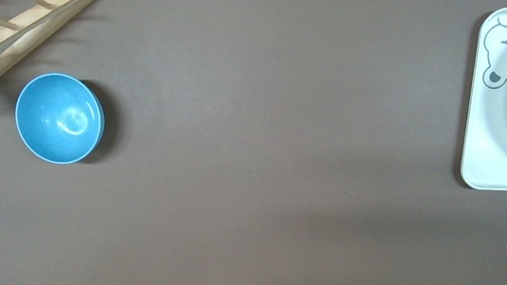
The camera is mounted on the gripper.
1. What's the straight distance from the blue bowl located at (60, 117) over to the tray located at (498, 163)? Tell me briefly.
Roughly 695 mm in a straight line.
